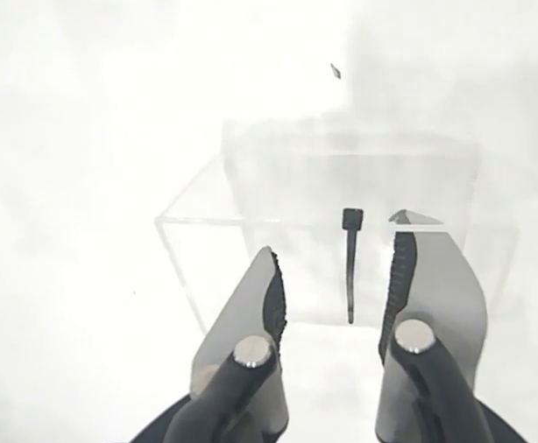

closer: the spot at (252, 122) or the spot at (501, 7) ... The spot at (501, 7).
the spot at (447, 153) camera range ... 121 mm.
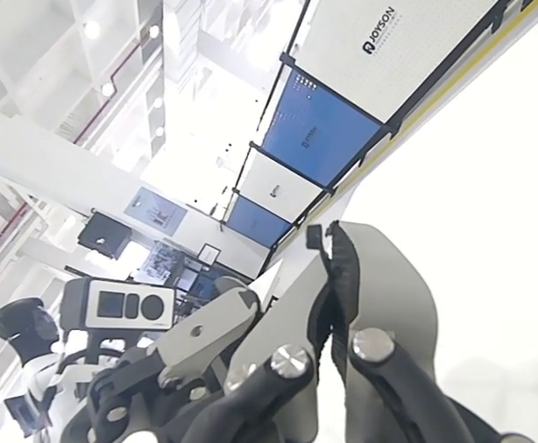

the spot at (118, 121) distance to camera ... 6453 mm.
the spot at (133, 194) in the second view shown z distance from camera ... 5676 mm.
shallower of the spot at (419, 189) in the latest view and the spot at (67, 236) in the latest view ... The spot at (419, 189) in the latest view.
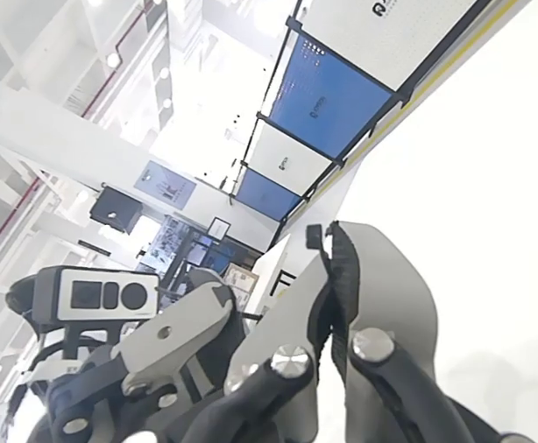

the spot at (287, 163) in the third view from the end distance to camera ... 140 mm.
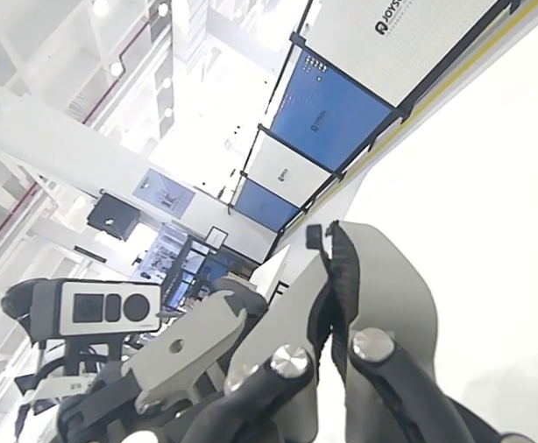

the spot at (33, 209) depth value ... 6060 mm.
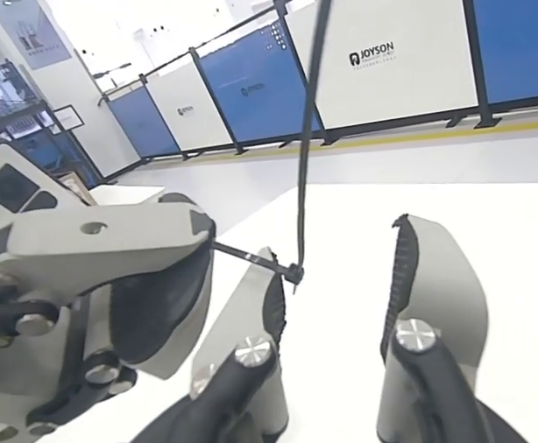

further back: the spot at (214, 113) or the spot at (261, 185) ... The spot at (214, 113).
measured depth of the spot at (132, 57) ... 5835 mm.
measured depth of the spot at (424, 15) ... 2272 mm.
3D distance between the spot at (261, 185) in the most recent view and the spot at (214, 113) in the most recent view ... 1575 mm.
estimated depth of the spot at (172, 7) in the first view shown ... 122 mm.
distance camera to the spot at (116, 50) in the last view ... 5766 mm.
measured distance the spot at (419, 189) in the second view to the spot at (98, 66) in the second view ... 6681 mm.
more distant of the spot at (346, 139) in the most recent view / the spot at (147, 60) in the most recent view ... The spot at (147, 60) in the most recent view.
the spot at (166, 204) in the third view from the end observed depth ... 5808 mm.
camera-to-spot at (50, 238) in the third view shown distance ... 6368 mm.
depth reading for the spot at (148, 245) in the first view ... 183 mm.
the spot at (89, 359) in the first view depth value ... 255 mm.
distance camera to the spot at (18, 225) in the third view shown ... 5894 mm.
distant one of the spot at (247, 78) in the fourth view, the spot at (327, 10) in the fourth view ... The spot at (247, 78) in the fourth view.
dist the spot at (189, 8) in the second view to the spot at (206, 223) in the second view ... 3167 mm.
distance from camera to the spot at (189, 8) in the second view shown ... 6331 mm.
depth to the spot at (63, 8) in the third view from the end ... 5453 mm.
